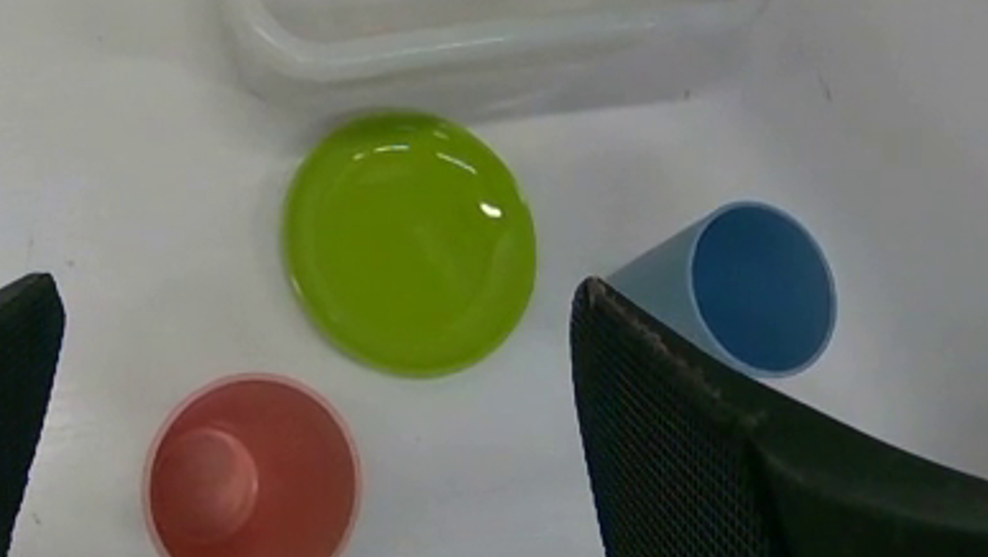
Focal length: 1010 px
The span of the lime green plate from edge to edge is 5.9 inches.
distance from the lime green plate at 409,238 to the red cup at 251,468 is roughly 6.3 inches
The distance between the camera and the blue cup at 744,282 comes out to 21.1 inches.
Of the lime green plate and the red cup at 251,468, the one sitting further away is the lime green plate.
